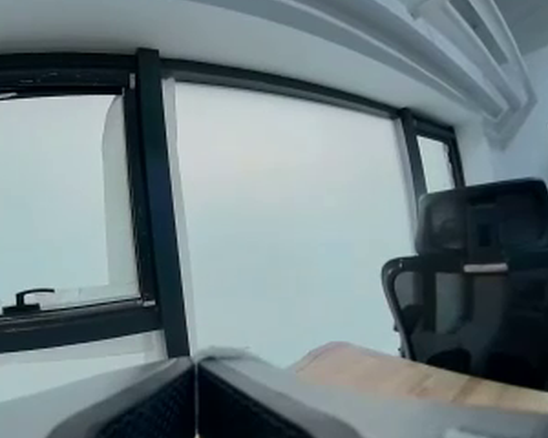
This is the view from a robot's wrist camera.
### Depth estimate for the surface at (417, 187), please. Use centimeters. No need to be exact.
179

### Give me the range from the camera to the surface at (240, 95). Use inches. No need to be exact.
44

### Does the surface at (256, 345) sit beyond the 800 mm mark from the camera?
yep

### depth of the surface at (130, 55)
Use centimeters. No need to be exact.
78

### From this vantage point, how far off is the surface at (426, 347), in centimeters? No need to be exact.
74

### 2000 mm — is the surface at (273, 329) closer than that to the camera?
yep

